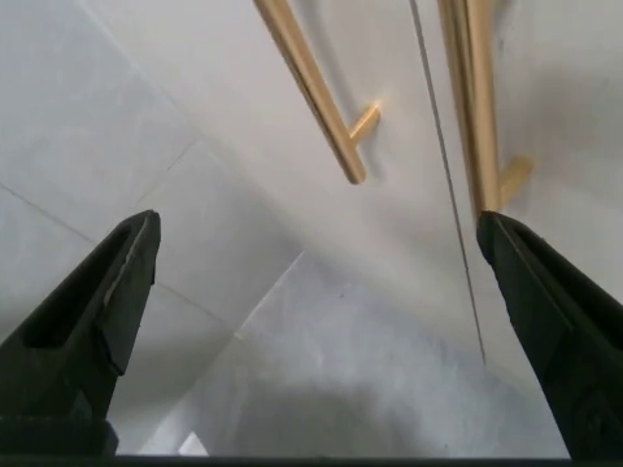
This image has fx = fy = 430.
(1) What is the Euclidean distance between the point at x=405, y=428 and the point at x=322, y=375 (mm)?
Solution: 164
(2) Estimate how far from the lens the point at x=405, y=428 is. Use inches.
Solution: 26.3
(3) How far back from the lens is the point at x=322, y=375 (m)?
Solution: 0.759
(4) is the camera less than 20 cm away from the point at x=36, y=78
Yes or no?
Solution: No
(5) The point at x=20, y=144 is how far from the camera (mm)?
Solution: 447
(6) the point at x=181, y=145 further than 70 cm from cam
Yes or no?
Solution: No
